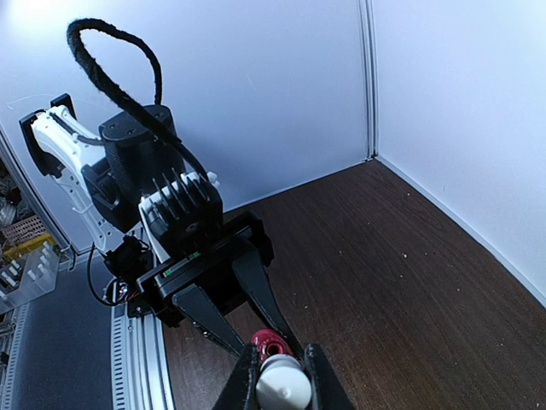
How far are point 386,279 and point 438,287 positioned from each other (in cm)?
10.9

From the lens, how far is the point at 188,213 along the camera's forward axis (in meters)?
0.119

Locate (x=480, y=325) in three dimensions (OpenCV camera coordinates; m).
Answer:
(0.372, 0.224, 0.405)

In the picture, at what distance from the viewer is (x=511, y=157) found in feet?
1.421

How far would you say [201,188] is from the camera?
124 mm

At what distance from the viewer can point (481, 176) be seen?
52.7 cm

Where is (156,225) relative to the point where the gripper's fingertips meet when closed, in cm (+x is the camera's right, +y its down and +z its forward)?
(-5.3, -4.5, 2.5)

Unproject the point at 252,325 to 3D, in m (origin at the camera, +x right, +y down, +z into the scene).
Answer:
(-0.045, 0.228, 0.509)

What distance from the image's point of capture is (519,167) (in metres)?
0.418

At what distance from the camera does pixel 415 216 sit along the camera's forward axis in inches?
25.75

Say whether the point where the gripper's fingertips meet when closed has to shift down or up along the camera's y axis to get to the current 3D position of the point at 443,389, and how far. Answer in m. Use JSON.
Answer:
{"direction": "down", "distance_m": 0.241}

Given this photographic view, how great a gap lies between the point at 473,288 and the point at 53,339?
0.954 meters

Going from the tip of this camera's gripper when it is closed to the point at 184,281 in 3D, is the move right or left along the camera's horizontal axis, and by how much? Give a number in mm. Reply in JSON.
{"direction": "left", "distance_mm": 60}

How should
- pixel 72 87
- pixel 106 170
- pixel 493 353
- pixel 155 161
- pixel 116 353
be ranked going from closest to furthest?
pixel 155 161
pixel 106 170
pixel 493 353
pixel 116 353
pixel 72 87

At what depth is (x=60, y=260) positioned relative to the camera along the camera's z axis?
2.354 feet

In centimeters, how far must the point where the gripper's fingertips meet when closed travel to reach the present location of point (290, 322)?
44.4

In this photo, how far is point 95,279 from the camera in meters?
0.657

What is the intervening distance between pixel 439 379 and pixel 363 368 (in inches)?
5.25

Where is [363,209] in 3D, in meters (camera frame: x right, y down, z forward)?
(0.216, 0.016, 0.707)

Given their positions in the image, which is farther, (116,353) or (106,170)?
(116,353)

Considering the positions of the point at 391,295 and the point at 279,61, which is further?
the point at 279,61

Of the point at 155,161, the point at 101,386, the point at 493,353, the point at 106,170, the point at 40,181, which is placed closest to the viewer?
the point at 155,161

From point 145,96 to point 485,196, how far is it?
81.4 centimetres

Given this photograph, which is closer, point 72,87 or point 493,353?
point 493,353

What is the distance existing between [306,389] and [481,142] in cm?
63.5

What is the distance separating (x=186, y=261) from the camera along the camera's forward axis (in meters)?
0.185

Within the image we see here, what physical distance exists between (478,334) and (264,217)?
0.564 meters
